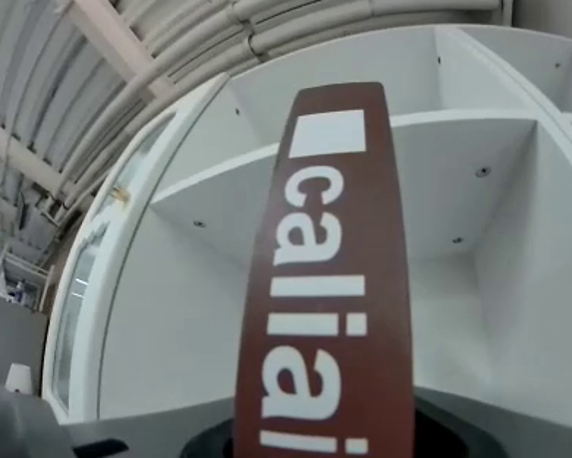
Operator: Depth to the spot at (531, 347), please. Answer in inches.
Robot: 3.9 inches or so.
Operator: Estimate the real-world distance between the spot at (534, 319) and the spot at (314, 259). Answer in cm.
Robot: About 21.3 centimeters, straight-line.
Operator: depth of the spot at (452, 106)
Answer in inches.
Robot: I'd estimate 10.7 inches.
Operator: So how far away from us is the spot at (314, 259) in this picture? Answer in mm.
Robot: That's 61 millimeters.
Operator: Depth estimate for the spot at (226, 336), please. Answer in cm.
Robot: Depth: 31.7 centimeters.
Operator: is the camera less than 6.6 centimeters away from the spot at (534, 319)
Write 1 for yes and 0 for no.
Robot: 0
